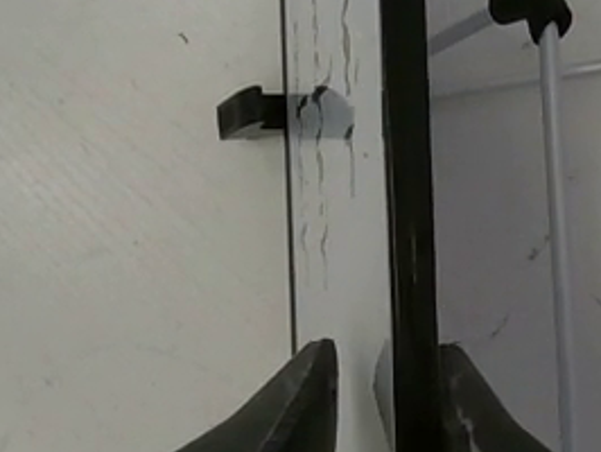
Between the point at (486, 435) and the point at (10, 265), the one closer to the camera is the point at (486, 435).
Along the camera's viewing axis, the point at (290, 68) is 12.1 inches out.
The point at (5, 385) lies at roughly 14.9 inches from the camera.
The camera depth at the point at (145, 87) is 14.3 inches.
The point at (12, 331) appears at a camera distance of 14.9 inches.
Along the camera's viewing axis, the point at (453, 231) is 12.3 inches out.
From the point at (453, 231) to the point at (10, 265) it is 7.3 inches.
In the real scene, the point at (290, 68) and the point at (12, 331) are separated by 6.5 inches, point to point.
